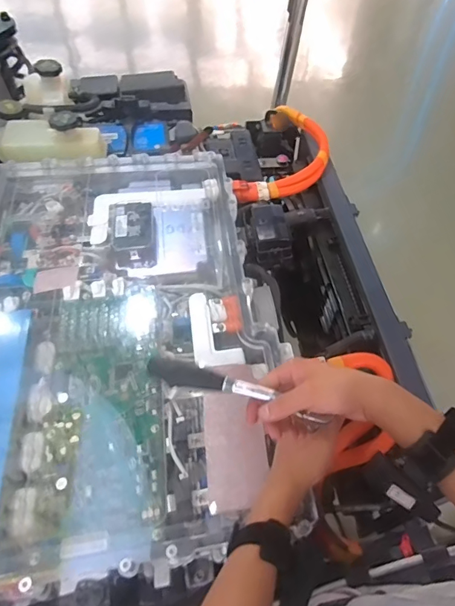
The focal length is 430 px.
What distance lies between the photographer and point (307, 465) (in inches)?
18.65

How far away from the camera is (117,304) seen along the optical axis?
26.83 inches

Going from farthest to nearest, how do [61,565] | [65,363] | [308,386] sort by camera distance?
1. [65,363]
2. [61,565]
3. [308,386]

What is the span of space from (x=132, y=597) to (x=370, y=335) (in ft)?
1.624

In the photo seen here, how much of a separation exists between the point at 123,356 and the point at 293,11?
1440 mm

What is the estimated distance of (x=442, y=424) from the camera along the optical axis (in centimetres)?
38.6

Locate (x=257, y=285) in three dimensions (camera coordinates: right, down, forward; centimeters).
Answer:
(5.4, -3.3, 74.1)

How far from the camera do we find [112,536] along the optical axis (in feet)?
1.679

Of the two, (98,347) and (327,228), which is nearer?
(98,347)

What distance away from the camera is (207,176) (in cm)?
85.3

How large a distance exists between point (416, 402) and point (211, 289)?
0.427 meters

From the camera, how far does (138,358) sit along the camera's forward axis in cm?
63.7

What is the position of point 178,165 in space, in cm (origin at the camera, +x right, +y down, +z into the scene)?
(-9.6, -27.8, 85.1)

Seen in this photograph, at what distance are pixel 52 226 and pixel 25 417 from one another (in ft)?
1.039

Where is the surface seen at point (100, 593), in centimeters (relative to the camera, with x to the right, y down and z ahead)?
(-13.1, 30.3, 50.4)

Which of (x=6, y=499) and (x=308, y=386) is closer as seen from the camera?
(x=308, y=386)

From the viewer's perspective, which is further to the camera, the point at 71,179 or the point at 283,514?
the point at 71,179

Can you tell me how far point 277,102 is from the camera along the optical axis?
1.709 m

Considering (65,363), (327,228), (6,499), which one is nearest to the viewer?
(6,499)

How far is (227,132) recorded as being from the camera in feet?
3.526

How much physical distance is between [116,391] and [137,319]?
4.47 inches

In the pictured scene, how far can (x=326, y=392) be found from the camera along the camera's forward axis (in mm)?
413

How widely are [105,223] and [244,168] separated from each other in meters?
0.356
